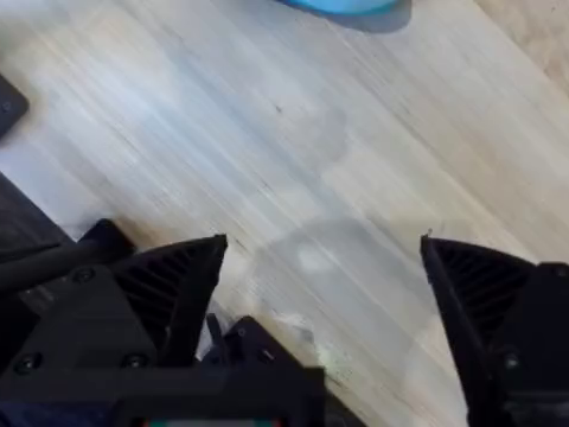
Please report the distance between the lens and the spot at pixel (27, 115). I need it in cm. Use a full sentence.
From the viewpoint of this photo, the spot at pixel (27, 115) is 45 cm away.

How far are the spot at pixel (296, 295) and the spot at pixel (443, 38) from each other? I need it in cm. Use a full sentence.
Between the spot at pixel (296, 295) and the spot at pixel (443, 38), the distance is 30 cm.

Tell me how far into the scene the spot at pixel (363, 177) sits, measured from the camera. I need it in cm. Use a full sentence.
The z-distance from the camera to the spot at pixel (363, 177) is 43 cm.

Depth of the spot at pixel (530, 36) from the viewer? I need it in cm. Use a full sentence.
From the lens, the spot at pixel (530, 36) is about 41 cm away.

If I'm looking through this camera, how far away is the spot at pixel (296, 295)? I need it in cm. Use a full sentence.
The distance between the lens and the spot at pixel (296, 295) is 44 cm.

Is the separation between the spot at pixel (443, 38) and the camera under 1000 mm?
Yes

